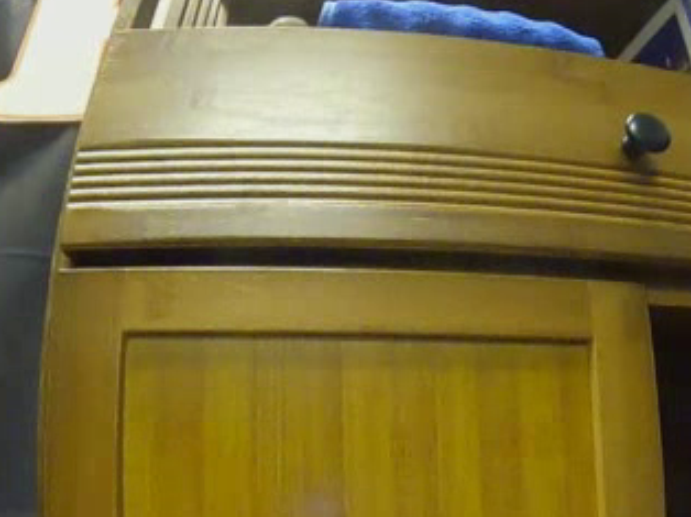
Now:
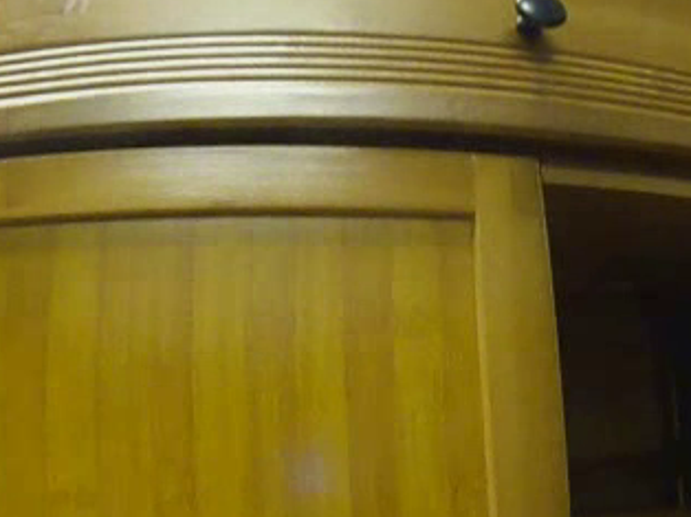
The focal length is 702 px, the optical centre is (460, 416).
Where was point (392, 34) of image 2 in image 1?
[507, 152]
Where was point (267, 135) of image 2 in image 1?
[399, 256]
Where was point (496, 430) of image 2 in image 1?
out of view
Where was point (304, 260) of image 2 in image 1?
[444, 383]
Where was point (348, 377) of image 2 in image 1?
[484, 490]
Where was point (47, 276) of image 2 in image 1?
[198, 390]
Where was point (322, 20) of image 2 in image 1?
[439, 135]
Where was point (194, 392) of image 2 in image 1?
[346, 505]
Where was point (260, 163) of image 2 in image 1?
[400, 287]
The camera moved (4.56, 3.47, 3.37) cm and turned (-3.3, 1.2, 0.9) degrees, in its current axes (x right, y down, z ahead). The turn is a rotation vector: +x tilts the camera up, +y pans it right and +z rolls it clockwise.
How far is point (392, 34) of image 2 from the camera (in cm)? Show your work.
In image 1: (507, 152)
Lens distortion: too large to triangulate
Estimated depth ≈ 27.2 cm
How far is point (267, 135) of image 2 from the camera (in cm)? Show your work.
In image 1: (399, 256)
Lens distortion: too large to triangulate
Estimated depth ≈ 25.7 cm
